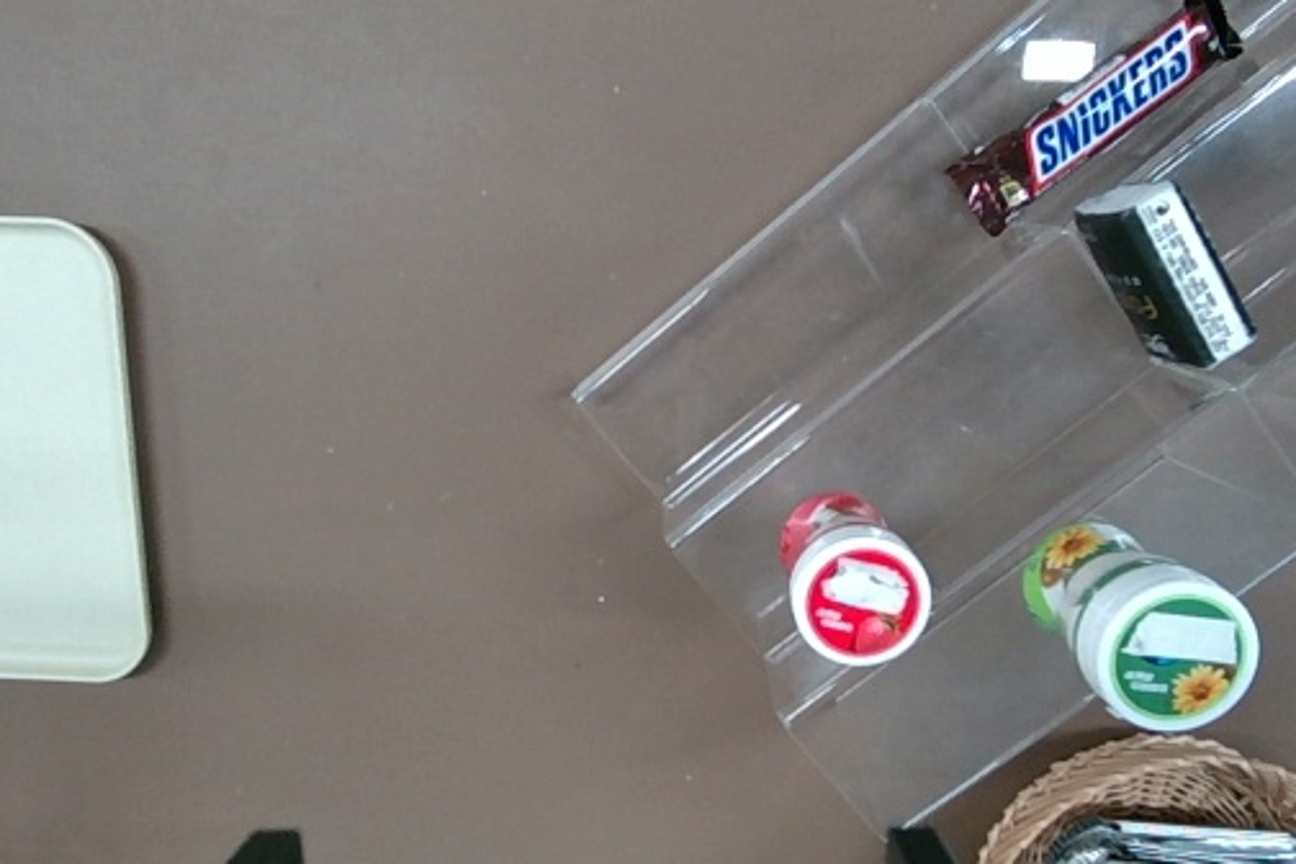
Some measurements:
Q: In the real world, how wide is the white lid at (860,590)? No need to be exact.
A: 5 centimetres
